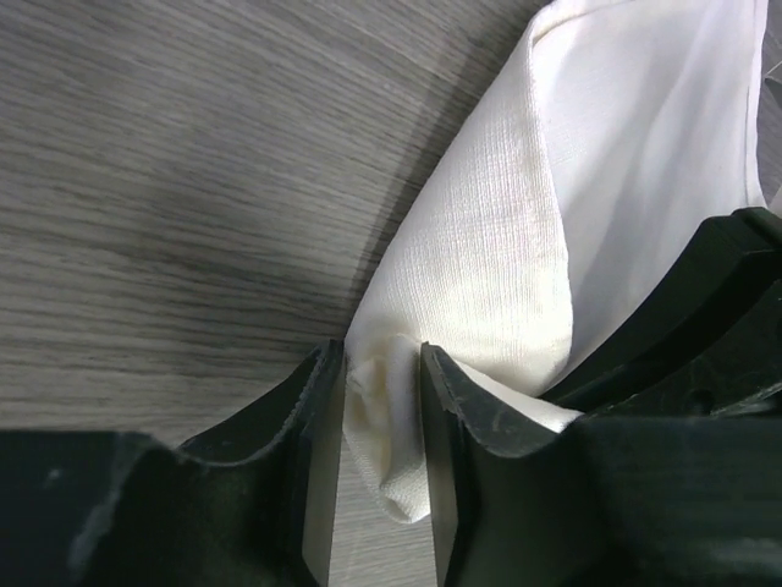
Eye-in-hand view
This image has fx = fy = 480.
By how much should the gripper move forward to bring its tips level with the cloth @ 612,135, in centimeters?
approximately 8.8 centimeters
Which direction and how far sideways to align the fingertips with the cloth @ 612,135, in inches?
3.6 inches to the right
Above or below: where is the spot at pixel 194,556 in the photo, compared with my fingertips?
below
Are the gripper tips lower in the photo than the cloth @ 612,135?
yes
